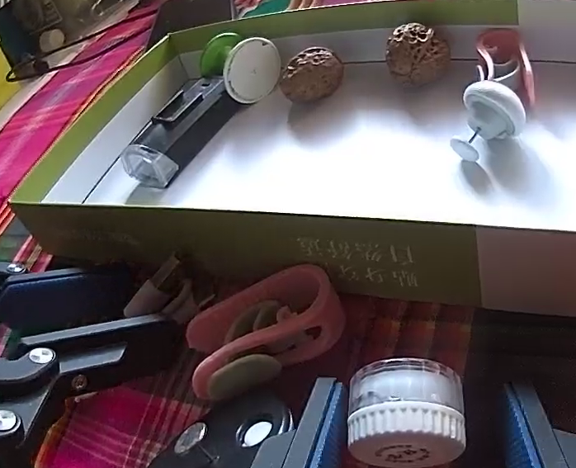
[INFO] direct distance the small round jar seen at (408, 412)–the shallow cardboard box seen at (338, 252): 52 millimetres.
[INFO] direct distance the spot at (50, 460)–the spot at (555, 268): 173 millimetres.
[INFO] direct distance the spot at (31, 75)–the spot at (418, 321): 534 millimetres.
[INFO] direct distance the spot at (280, 394)–the spot at (6, 347): 145 millimetres.
[INFO] the small round jar seen at (408, 412) vs the spot at (280, 394) nearer: The small round jar seen at (408, 412).
[INFO] camera range to the spot at (418, 321): 141 millimetres.
